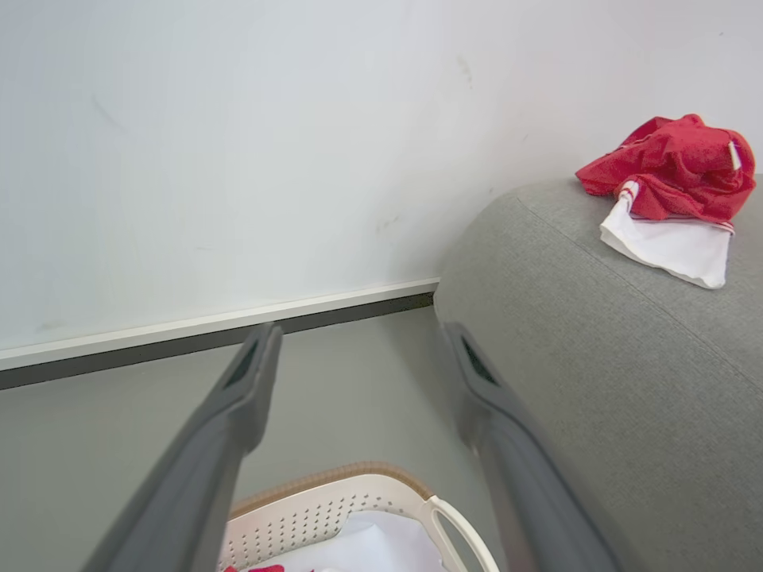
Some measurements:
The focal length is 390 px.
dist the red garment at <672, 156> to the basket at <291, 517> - 53 centimeters.
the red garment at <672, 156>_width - 11 centimeters.
